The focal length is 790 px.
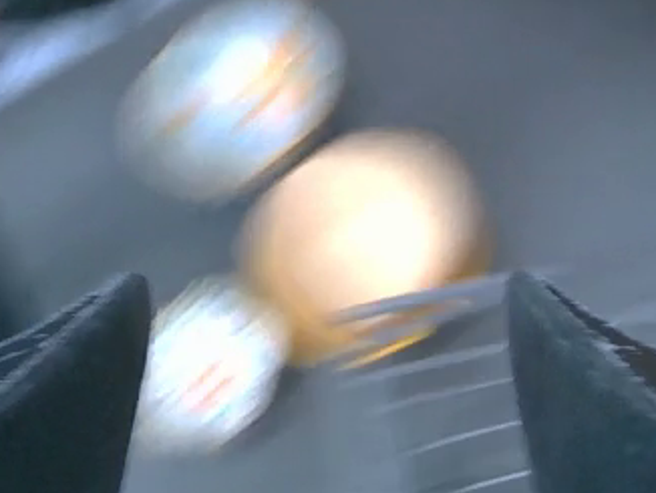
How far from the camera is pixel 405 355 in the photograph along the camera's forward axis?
0.494m

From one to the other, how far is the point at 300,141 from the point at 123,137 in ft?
0.518

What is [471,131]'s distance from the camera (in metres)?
0.549

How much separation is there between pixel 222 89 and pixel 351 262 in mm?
189

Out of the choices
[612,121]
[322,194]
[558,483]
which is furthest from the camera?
[612,121]

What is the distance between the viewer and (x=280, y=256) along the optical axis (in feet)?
1.497

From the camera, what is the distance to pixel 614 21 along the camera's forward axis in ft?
1.859

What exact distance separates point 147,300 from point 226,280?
386mm

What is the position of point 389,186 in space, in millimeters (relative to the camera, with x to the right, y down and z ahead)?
(36, -36, 463)

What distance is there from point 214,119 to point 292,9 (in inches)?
5.05

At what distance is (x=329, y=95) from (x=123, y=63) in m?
0.175

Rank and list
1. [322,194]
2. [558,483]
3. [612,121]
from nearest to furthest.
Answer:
1. [558,483]
2. [322,194]
3. [612,121]

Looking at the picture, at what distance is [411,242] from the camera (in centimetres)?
44.9

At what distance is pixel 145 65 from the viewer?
0.623 metres

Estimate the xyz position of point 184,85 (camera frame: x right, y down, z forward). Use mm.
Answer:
(-100, -113, 546)

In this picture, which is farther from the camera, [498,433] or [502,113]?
[502,113]

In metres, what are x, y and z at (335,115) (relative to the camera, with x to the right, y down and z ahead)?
(0.005, -0.096, 0.574)

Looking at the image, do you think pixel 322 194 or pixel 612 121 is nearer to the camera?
pixel 322 194

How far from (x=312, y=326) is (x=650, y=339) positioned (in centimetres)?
20.4

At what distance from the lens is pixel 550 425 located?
0.123m

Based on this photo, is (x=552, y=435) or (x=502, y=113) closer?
(x=552, y=435)

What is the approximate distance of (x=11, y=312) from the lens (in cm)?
55.3

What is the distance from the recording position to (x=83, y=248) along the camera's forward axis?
564mm
